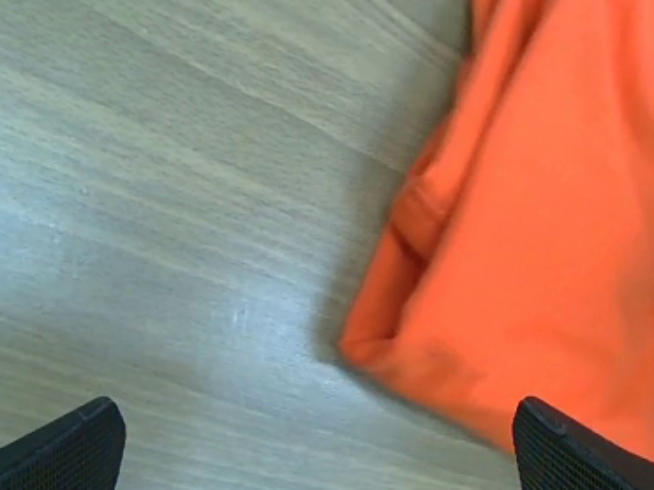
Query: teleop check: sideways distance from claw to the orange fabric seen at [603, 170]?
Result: 5 inches right
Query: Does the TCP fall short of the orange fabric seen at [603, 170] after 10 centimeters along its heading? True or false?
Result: true
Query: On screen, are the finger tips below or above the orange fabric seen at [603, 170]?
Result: below
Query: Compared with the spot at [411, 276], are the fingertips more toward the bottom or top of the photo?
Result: bottom
